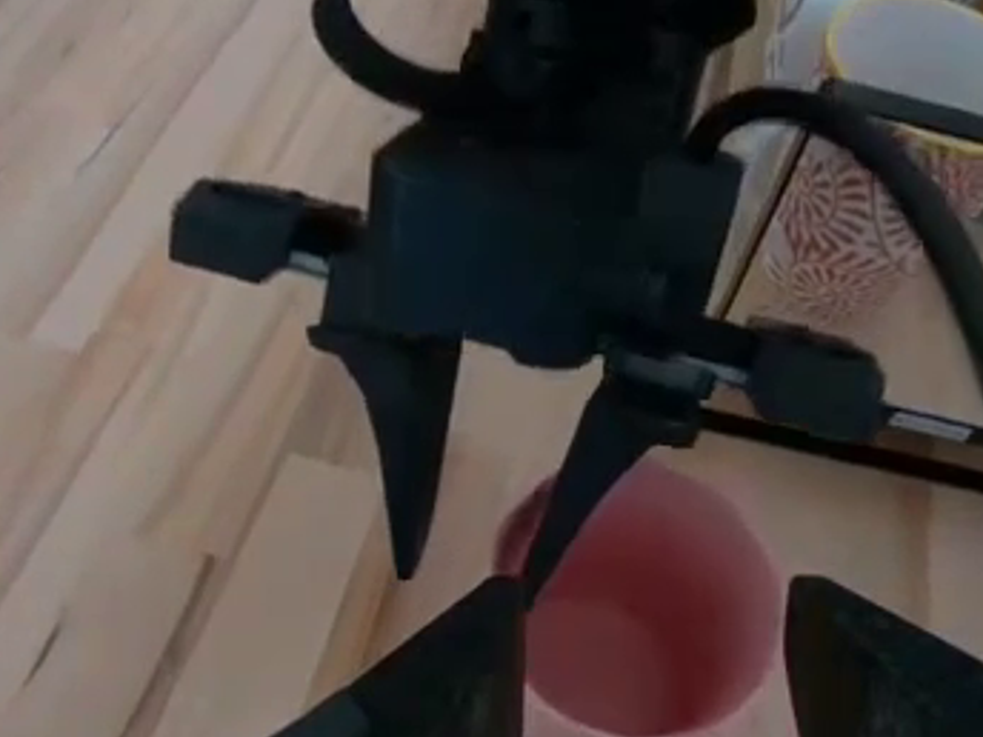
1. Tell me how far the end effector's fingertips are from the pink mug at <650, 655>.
23.2 cm
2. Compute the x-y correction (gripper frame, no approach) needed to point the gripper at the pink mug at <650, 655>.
right: 1.2 cm; down: 12.4 cm
